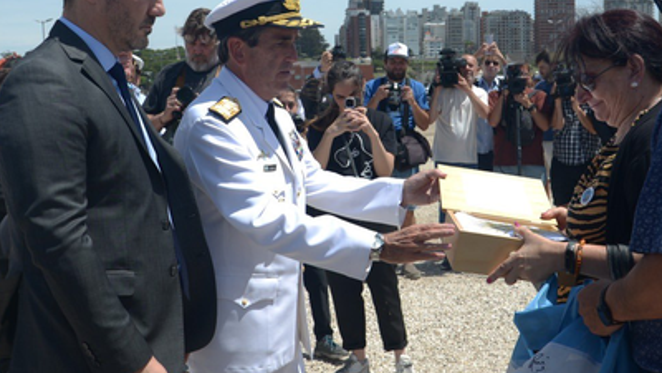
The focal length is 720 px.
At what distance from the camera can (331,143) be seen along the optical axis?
5719 millimetres

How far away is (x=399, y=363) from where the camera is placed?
17.3 feet

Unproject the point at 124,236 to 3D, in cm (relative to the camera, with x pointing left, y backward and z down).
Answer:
(62, -222, 15)

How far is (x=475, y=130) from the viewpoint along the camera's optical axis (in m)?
8.74

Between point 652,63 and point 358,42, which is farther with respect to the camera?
point 358,42

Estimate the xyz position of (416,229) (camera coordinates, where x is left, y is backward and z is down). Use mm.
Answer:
(-328, -2745, 165)

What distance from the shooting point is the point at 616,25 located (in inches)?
96.4

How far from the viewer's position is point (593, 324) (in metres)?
2.03

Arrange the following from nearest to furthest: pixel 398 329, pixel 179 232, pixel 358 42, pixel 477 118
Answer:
pixel 179 232 → pixel 398 329 → pixel 477 118 → pixel 358 42

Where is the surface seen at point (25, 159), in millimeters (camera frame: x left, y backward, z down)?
(825, -2025, -70)

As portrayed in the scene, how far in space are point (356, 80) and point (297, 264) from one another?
3307 mm

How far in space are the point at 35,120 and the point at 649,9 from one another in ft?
7.16

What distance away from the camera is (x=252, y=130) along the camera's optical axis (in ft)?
9.29

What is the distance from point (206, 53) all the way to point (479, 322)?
3437 millimetres

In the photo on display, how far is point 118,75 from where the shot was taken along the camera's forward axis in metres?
2.46

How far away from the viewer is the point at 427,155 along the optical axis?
7.57 metres

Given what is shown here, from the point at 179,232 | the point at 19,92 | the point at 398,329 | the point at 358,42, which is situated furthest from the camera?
the point at 358,42

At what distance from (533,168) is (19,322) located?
7.61 m

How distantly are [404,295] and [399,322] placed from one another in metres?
2.39

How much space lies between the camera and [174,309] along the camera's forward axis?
240 centimetres

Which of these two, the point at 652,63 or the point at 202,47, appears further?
the point at 202,47

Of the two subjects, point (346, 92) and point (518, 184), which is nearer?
point (518, 184)

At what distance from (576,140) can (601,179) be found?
5084 millimetres
